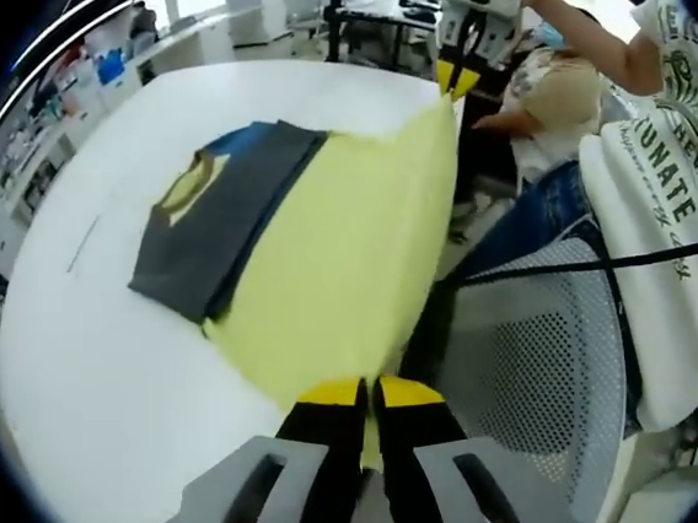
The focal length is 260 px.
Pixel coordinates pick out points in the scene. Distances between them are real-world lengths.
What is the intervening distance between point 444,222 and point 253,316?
0.196 metres

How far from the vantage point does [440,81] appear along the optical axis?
233 millimetres

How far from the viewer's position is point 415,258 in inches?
6.71

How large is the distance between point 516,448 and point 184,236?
1.303 ft

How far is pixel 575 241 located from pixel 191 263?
363mm

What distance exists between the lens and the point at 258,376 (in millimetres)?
219

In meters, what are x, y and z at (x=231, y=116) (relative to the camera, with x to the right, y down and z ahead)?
(-0.236, -0.286, 0.421)

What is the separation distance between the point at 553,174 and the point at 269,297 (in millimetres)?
294

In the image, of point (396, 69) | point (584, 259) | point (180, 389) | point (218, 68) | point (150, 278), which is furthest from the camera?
point (396, 69)

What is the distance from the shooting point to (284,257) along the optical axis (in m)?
0.276

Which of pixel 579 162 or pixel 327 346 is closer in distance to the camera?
pixel 579 162

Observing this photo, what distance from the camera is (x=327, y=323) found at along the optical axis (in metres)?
0.243

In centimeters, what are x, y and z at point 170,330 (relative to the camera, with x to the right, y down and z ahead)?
(-20.3, 7.6, 23.6)

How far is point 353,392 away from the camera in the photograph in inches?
3.66

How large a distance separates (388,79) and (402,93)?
0.082 meters

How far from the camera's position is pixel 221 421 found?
0.196 m

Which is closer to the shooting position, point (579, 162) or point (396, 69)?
point (579, 162)

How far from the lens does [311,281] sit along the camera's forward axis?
263 mm

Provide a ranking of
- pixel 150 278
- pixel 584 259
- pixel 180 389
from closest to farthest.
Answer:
pixel 584 259
pixel 180 389
pixel 150 278

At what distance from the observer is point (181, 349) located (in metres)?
0.228

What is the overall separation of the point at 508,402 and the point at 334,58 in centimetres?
93.8

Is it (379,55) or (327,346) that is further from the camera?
(379,55)

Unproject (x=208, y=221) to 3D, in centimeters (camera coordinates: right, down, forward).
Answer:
(-17.8, -5.1, 29.4)
